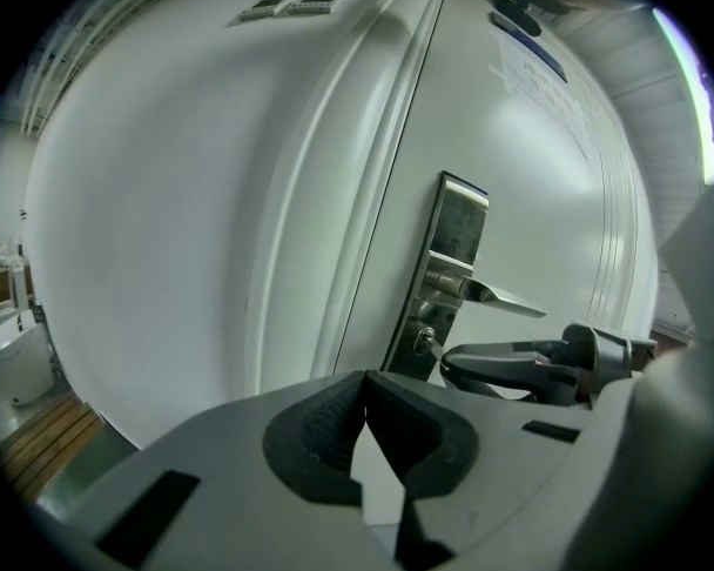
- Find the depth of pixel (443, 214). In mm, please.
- 179 millimetres
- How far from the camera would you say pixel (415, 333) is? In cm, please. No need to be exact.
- 20 centimetres
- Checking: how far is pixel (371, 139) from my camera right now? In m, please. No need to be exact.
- 0.16 metres
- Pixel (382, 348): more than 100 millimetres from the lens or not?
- Yes
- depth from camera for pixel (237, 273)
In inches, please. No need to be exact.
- 7 inches
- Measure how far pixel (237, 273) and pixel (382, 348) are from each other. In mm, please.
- 191 millimetres
